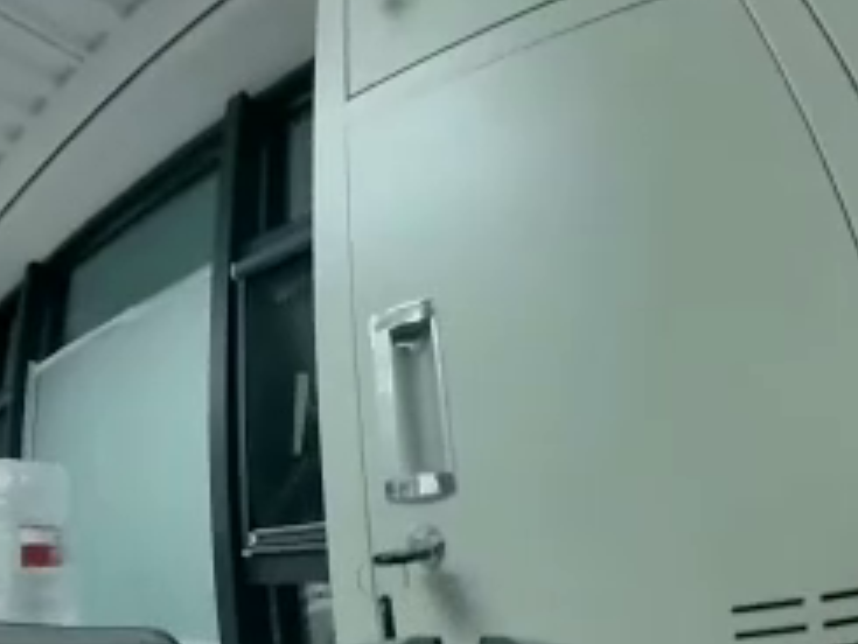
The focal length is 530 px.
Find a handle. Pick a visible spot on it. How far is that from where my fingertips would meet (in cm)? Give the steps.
Where the fingertips would meet: at (421, 618), depth ≈ 10.7 cm
Handle: at (404, 337), depth ≈ 28.6 cm
Ahead = object depth − fingertip depth = 28.6 − 10.7 = 17.9 cm
Right of the fingertips ≈ -2.0 cm
Down from the fingertips ≈ -7.1 cm
Straight-line distance = √(ahead² + right² + down²) = √(17.9² + (-2.0)² + (-7.1)²) = 19.4 cm
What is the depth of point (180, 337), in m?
1.703
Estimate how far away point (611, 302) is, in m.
0.237
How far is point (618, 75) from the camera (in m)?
0.258
